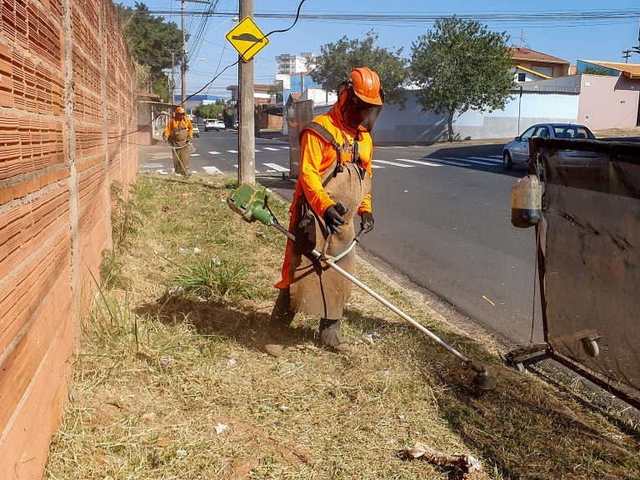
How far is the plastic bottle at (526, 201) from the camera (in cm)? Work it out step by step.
Edges: (528, 174), (526, 228)
Physical span ≈ 30.7 cm
Span in pixels = √((528 - 526)² + (228 - 174)²) = 54 px
Focal length ≈ 650 px
Distance = focal length × physical span / span in pixels = 650 × 30.7 / 54 = 369.5 cm
